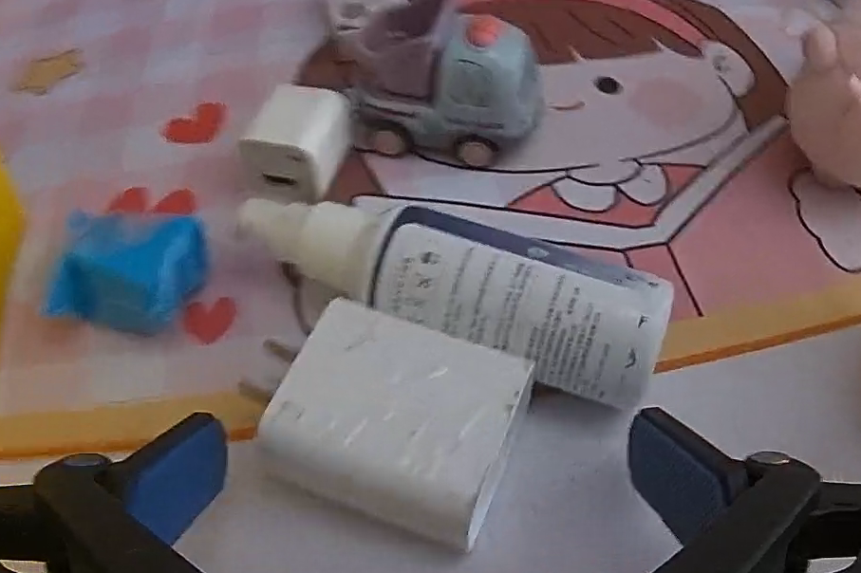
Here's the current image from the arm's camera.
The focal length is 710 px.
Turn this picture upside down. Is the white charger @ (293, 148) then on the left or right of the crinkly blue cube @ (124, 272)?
Left.
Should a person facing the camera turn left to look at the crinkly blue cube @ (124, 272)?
No.
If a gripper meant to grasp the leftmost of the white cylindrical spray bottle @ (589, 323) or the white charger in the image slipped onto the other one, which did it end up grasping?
The white cylindrical spray bottle.
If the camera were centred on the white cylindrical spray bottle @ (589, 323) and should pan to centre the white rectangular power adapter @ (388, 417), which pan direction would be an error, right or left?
Right.
